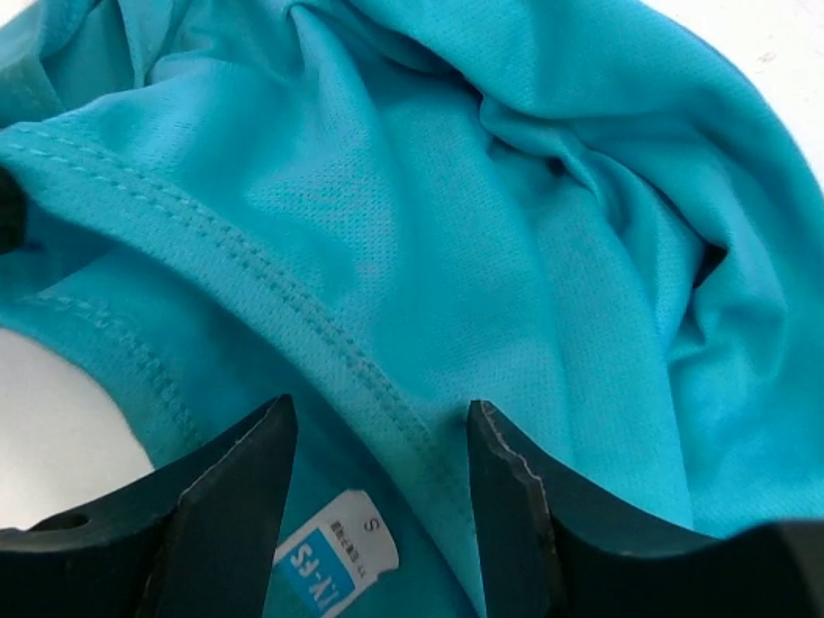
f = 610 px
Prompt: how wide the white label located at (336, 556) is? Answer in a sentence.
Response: My estimate is 0.027 metres.

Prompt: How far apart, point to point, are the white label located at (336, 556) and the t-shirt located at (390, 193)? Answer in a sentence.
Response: I'd say 0.095 metres.

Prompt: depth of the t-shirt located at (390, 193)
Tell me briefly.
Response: Around 0.163 metres.

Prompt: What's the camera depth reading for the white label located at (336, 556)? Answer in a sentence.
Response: I'd say 0.153 metres.

